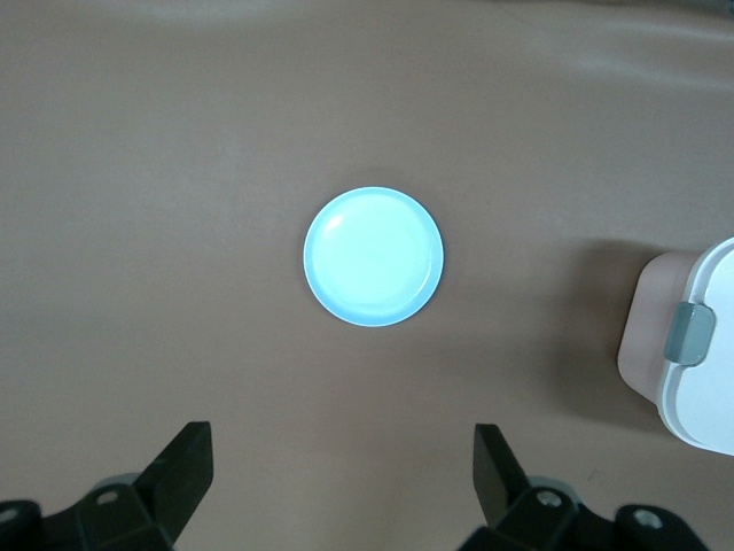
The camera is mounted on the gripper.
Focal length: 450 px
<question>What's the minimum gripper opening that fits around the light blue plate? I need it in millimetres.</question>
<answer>Roughly 185 millimeters.</answer>
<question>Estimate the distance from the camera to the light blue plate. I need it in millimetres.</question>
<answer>That's 604 millimeters.</answer>
